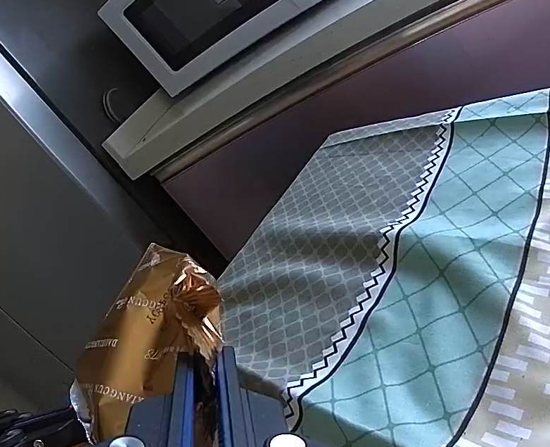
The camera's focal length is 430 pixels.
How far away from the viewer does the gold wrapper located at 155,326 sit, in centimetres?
About 14.6 cm.
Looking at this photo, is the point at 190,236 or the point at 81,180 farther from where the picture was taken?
The point at 190,236.
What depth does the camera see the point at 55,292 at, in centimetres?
About 81.4 cm.
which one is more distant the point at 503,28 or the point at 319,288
The point at 503,28.
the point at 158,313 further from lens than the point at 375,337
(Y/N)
N.
